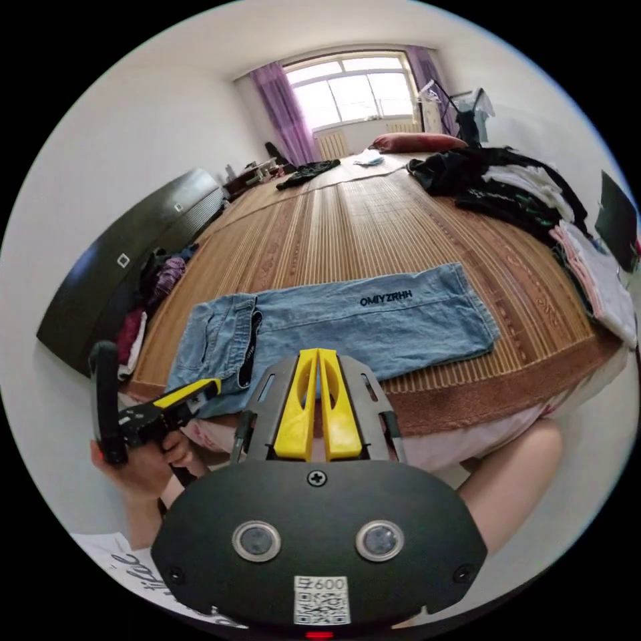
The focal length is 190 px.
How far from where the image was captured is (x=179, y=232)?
1165 mm

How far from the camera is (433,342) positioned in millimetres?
260

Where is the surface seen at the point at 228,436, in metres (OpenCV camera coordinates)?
(-0.172, 0.207, 0.311)

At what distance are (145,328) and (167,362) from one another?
42.0cm

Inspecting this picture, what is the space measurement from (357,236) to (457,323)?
36.0 cm

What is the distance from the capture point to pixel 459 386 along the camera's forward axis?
0.219 meters

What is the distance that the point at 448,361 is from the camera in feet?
0.783

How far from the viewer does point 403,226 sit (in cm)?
45.4

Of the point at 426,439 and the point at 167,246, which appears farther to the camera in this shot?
the point at 167,246

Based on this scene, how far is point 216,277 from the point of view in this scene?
648 mm

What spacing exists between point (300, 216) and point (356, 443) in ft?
2.632

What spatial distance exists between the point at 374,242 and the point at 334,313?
9.86 inches

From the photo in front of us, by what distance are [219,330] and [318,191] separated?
0.833 m

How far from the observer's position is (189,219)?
125.5 cm

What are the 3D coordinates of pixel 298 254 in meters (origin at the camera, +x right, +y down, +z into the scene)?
(-0.054, -0.222, 0.528)

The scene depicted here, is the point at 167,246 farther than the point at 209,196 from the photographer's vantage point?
No

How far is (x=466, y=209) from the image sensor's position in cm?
37.8

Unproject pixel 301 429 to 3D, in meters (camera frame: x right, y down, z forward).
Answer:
(-0.006, 0.037, 0.065)

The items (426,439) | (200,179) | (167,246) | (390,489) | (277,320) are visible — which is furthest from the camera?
(200,179)

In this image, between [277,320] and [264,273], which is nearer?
[277,320]

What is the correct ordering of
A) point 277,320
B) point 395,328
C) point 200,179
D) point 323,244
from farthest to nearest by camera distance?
point 200,179 > point 323,244 > point 277,320 > point 395,328

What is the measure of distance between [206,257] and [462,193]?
1.108 m

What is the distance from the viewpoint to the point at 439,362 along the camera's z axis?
0.795 feet
